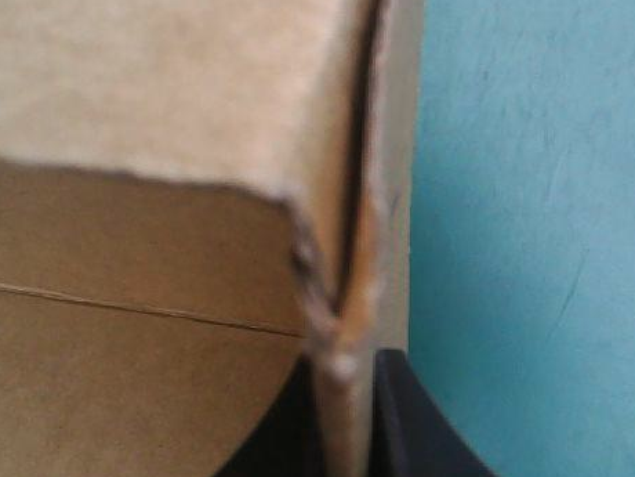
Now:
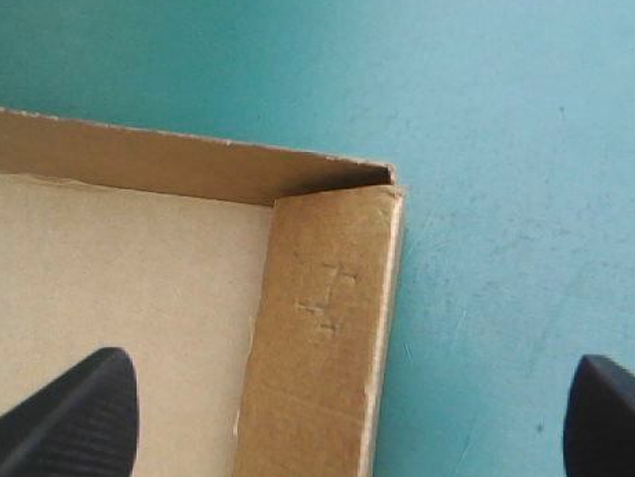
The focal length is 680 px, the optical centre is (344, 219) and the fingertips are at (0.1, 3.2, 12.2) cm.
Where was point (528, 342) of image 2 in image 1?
out of view
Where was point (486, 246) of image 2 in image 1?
[594, 68]
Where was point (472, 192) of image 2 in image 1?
[575, 5]
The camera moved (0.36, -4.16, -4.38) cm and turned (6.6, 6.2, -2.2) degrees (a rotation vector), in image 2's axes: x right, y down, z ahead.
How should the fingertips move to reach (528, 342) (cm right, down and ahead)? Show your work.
Same point in image 1: out of view, so can't triangulate
Estimated depth: about 35.3 cm
Right of the camera = (x - centre x) * depth / focal length = (528 - 344) * 35.3 / 680 = 9.6 cm
Down from the camera = (y - centre y) * depth / focal length = (342 - 219) * 35.3 / 680 = 6.4 cm
From the fingertips = (right, down, depth) - fingertips = (9.6, 6.4, 35.3) - (0.1, 3.2, 12.2) = (9.5, 3.2, 23.1) cm
Is that point where the fingertips would close? no
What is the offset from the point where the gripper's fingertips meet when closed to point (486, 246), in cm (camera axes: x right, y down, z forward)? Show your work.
Same point in image 1: (594, 68)
Lens distortion: small
Corrected for the turn = (594, 68) rotated by (-6.6, -6.2, 2.2) degrees = (514, 160)
Parallax in y = 160 - 246 = -86 px
Pixels from centre = 160 - 219 = -59 px
Depth = (focal length * move down - pixels from centre * move ahead) / parallax = (680 * (-4.16) - (-59) * (-4.38)) / (-86) = (-2828.8 - 258.42) / (-86) = -3087.22 / (-86) = 35.9 cm
Right of the camera = (x - centre x) * depth / focal length = (486 - 344) * 35.9 / 680 = 7.5 cm
Down from the camera = (y - centre y) * depth / focal length = (246 - 219) * 35.9 / 680 = 1.4 cm
From the fingertips = (right, down, depth) - fingertips = (7.5, 1.4, 35.9) - (0.1, 3.2, 12.2) = (7.4, -1.8, 23.7) cm
Is that point where the fingertips would close? no
